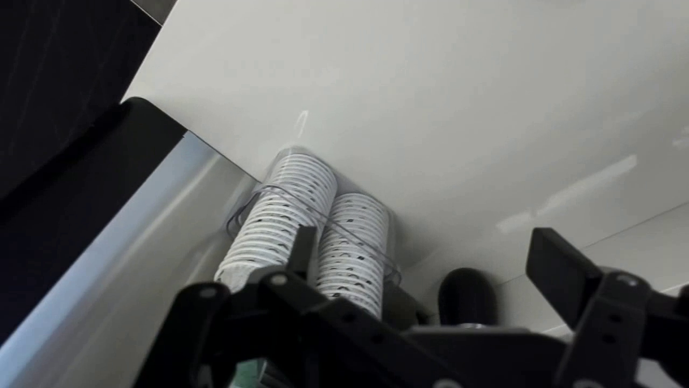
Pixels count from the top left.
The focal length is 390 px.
Tell me which of the point at (553,366) and the point at (72,344) is more distant from the lens. Answer in a sentence.

Comparing how far the point at (553,366) and the point at (72,344) are from the camera, the farther is the point at (72,344).

am i right that the point at (539,94) is further from camera than the point at (384,158)
(yes/no)

no

How far away from the viewer does the point at (23,256) sit? Answer in a sentence.

From where the picture was taken, the point at (23,256) is about 0.333 metres away.

Can you estimate how far the point at (207,27) is from the point at (72,344)? Answer in a sentence.

The straight-line distance between the point at (72,344) and the point at (207,27) is 0.338 metres.

Give me the range from the camera to the point at (207,27). Answer in a sentence.

The z-distance from the camera to the point at (207,27) is 0.440 metres.

